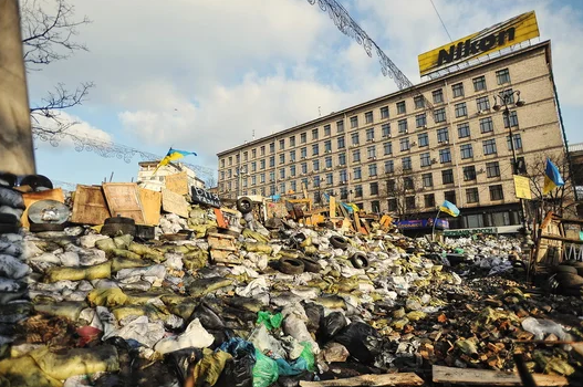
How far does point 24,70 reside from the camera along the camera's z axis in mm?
1510

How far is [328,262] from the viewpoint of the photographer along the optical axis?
9303 millimetres

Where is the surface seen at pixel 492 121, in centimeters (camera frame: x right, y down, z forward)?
(2027, -731, 3095)

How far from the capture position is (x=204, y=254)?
24.8 ft

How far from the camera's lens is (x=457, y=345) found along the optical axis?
4.59 meters

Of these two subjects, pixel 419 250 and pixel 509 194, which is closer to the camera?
pixel 419 250

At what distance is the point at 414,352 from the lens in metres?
4.74

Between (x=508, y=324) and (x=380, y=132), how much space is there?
36.4m

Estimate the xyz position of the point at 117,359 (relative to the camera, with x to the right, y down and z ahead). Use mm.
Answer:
(-1777, 1702, 3178)

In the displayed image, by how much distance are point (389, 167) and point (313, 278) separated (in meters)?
32.1

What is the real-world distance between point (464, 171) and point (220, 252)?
31.6 m

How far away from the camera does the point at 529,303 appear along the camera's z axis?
5.84 metres

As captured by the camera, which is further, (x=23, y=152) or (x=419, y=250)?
(x=419, y=250)

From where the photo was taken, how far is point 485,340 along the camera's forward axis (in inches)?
184

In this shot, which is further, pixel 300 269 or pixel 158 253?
pixel 300 269

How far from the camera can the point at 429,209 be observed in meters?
33.4

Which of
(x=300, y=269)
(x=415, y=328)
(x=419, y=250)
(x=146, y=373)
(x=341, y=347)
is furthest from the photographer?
(x=419, y=250)

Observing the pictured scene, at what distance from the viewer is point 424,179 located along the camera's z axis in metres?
34.5

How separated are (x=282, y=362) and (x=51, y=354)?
8.11 ft

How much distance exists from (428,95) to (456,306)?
34.3 m

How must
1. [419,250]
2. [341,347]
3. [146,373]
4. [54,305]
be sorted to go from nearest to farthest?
[146,373] < [54,305] < [341,347] < [419,250]

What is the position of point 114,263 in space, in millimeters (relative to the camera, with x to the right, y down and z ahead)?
(-3156, 1250, 5520)

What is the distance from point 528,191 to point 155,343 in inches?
439
